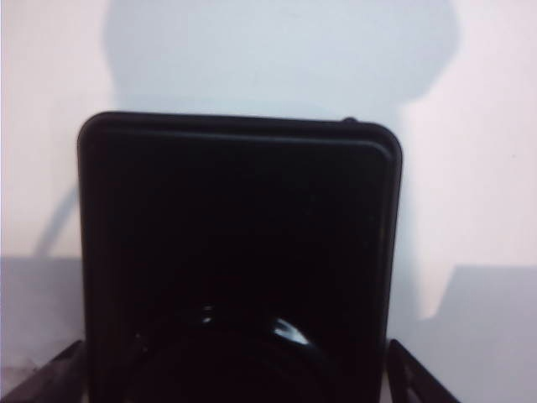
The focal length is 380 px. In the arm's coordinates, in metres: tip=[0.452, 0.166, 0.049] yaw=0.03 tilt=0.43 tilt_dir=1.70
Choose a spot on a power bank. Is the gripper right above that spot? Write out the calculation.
Power bank: pixel (240, 252)
Going straight down, the gripper lands at: (237, 348)
Gap right in the image: about 0.003 m
Gap up in the image: about 0.028 m
Image right, in the arm's axes = (cos(yaw), sin(yaw)) = (cos(0.03), sin(0.03)) = (1.000, 0.030)
Image up, in the arm's axes = (-sin(yaw), cos(yaw)) = (-0.030, 1.000)
Move = gap right * image right + gap up * image up = 0.003 * (1.000, 0.030) + 0.028 * (-0.030, 1.000) = (0.002, 0.028) m
New position = tip + move = (0.452, 0.166) + (0.002, 0.028) = (0.454, 0.194) m
Distance to move = sqrt(0.002^2 + 0.028^2) = 0.028 m
Lined up (within 0.02 m)? 0.028 >= 0.02, so no
